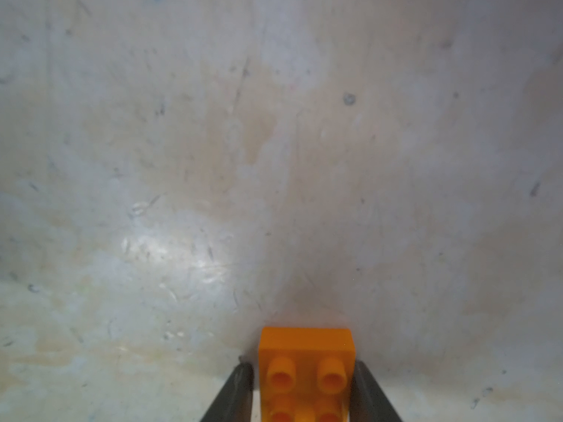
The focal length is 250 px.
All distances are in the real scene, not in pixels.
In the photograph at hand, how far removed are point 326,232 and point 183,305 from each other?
0.054m

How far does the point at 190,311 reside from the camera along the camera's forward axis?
8.7cm

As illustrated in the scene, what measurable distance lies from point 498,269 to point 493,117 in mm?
45

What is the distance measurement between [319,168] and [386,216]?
0.025m

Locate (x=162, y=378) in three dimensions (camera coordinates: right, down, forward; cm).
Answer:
(-4.5, 6.0, 9.6)

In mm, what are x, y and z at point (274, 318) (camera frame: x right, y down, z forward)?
(-2, 35, 85)

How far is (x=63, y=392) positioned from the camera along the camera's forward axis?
102mm

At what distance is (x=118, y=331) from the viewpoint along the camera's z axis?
0.092 meters

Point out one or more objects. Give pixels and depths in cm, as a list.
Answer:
- small orange brick [306, 374]: 7.8 cm

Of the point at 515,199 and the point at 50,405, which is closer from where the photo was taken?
the point at 515,199

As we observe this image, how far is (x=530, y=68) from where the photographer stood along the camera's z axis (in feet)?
0.199

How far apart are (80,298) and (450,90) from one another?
12.8 centimetres

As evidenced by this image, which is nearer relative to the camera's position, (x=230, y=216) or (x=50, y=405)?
(x=230, y=216)

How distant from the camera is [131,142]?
7.4cm

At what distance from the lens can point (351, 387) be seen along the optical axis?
8.0 centimetres

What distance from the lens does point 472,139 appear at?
0.217ft

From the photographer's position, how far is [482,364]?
85mm
